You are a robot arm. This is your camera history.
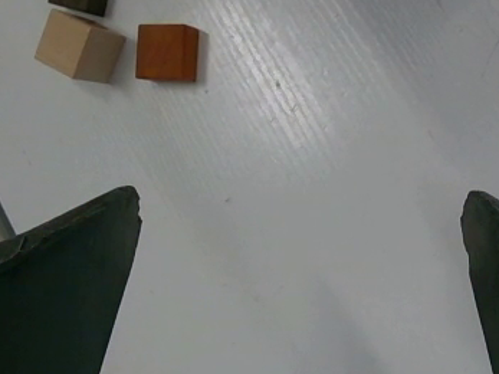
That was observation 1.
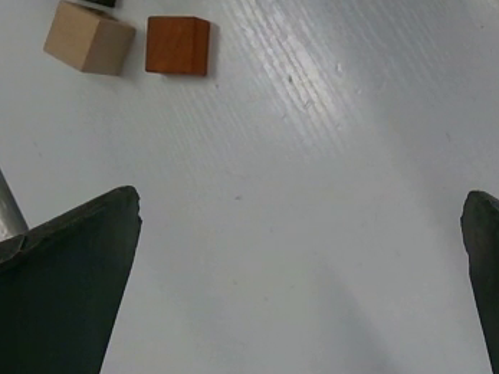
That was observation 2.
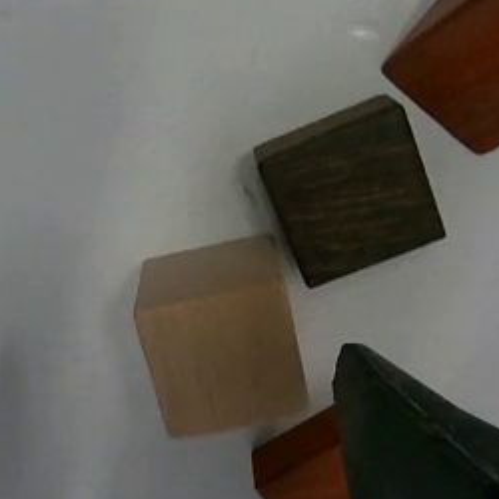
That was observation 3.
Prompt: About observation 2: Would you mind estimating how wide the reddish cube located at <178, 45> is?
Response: 33 mm

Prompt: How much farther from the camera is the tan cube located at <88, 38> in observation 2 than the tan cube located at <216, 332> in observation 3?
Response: 142 mm

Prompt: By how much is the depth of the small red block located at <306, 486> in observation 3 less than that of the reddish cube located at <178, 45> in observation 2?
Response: 112 mm

